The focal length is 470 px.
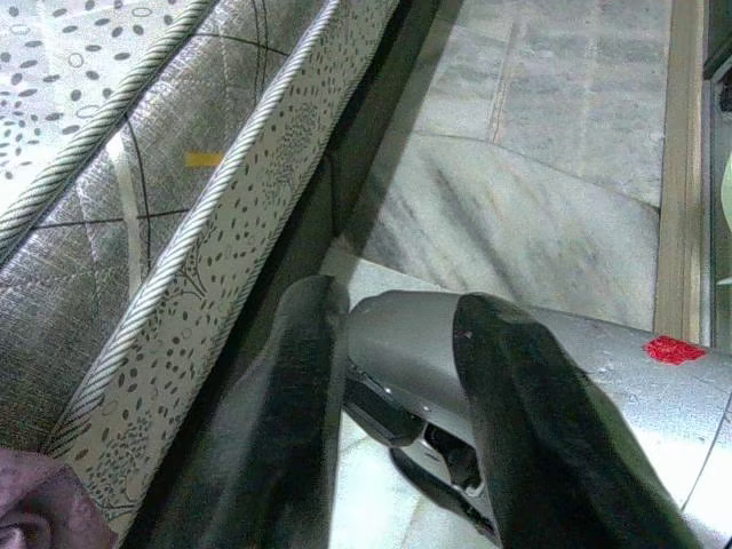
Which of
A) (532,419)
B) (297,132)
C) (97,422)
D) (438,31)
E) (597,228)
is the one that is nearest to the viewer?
(532,419)

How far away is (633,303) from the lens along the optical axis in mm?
680

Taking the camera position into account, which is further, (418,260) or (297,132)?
(418,260)

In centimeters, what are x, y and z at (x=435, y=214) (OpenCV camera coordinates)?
(10.5, -9.6, 75.1)

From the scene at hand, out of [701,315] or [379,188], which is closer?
[701,315]

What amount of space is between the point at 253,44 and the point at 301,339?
31.0 centimetres

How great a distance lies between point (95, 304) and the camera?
0.24 metres

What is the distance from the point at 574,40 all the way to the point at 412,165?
0.46m

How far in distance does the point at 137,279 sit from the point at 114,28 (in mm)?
155

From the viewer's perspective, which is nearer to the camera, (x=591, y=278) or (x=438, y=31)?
(x=591, y=278)

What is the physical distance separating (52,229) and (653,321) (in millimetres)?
715

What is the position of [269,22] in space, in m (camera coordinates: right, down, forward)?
(-0.073, -0.182, 0.334)

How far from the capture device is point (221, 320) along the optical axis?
37.0 centimetres

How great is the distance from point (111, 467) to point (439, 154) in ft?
2.21

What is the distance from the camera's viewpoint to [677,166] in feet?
2.48

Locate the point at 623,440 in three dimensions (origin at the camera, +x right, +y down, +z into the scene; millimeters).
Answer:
(34, 22, 62)

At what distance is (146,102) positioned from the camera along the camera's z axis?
25.8 cm

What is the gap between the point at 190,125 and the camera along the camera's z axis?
0.917 ft

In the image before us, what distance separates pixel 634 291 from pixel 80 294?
708 mm

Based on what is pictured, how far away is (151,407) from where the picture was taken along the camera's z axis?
298 millimetres

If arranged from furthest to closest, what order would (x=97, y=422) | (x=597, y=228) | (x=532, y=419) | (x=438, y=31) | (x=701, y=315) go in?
(x=438, y=31) > (x=597, y=228) > (x=701, y=315) > (x=97, y=422) > (x=532, y=419)

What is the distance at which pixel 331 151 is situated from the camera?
561mm

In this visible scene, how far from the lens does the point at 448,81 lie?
86.9cm
